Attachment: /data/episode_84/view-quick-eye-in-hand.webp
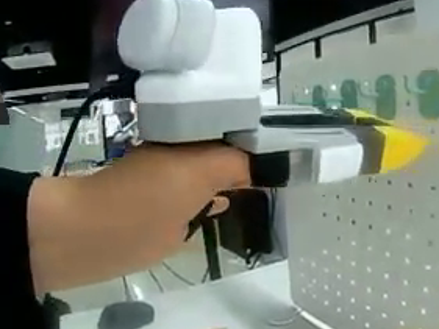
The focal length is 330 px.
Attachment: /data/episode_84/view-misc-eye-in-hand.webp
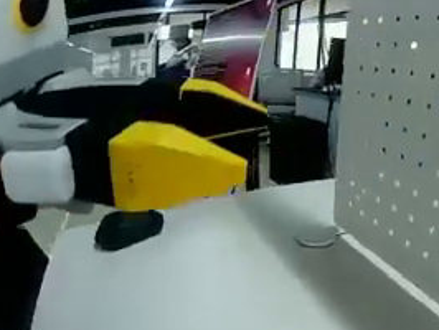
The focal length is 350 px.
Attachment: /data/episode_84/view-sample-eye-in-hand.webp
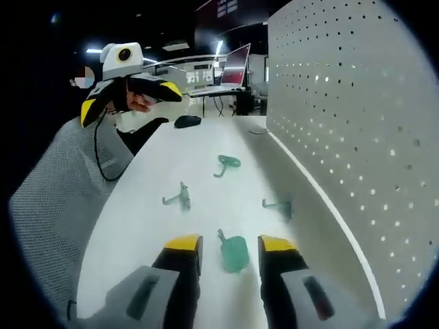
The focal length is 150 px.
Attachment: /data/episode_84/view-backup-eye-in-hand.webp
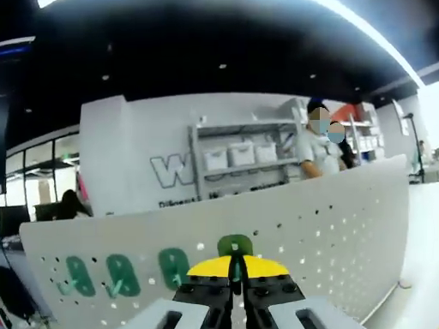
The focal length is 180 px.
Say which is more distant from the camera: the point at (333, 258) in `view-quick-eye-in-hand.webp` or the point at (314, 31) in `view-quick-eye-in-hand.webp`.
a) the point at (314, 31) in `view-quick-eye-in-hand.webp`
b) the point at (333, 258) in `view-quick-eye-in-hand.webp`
a
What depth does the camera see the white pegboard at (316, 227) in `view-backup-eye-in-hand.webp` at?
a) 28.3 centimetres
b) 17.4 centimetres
b
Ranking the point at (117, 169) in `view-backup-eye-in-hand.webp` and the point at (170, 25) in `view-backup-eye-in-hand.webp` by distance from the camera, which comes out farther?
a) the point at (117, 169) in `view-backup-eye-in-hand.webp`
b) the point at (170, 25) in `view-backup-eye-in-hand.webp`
a
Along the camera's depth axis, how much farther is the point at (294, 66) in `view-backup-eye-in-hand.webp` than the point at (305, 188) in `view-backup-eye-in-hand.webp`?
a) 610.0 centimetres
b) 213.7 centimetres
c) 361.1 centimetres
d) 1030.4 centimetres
b
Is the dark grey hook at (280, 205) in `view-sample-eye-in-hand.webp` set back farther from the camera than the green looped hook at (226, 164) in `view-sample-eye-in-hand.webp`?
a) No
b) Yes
a
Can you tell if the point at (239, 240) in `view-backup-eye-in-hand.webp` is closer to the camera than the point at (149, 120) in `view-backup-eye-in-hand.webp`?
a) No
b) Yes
b
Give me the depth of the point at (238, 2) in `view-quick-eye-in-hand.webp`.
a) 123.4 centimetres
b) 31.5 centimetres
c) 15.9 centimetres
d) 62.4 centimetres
d
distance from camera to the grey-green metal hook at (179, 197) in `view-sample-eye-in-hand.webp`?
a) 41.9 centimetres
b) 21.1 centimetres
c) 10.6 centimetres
b
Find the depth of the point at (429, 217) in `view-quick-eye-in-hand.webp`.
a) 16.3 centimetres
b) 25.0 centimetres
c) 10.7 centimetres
b
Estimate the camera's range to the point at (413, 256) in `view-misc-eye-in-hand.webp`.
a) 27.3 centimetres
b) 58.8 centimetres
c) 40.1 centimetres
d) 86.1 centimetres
a
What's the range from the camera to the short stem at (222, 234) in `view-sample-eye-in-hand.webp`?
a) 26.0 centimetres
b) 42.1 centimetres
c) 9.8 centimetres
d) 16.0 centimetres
d
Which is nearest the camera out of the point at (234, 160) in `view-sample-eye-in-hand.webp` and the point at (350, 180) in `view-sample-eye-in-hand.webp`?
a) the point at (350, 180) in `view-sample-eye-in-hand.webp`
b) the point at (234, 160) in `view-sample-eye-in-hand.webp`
a
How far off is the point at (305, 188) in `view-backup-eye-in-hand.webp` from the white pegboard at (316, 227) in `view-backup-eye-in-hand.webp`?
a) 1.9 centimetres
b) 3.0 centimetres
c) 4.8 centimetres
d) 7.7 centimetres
c
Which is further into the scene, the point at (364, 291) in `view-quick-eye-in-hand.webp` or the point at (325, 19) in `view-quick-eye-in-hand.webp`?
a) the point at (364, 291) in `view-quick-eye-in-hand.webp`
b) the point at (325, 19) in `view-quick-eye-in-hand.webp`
b
